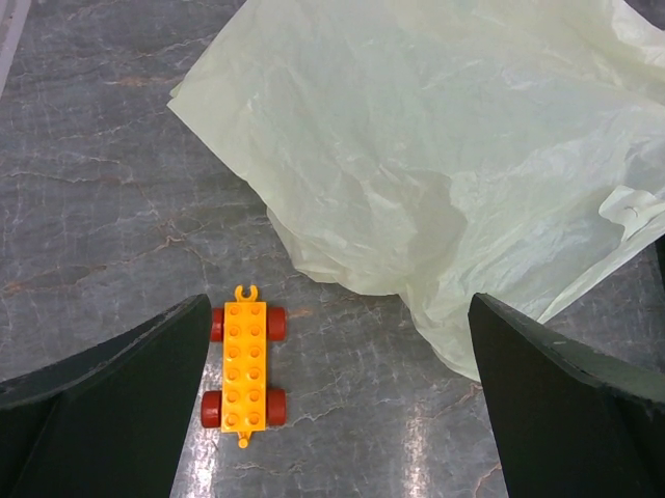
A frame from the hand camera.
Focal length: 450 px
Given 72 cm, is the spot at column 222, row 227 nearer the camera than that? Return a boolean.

true

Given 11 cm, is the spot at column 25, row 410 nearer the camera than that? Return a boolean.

true

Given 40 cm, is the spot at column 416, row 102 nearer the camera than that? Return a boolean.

true

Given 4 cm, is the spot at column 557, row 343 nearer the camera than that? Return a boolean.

false

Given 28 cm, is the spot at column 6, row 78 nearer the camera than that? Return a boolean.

false

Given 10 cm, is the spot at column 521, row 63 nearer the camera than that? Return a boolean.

false

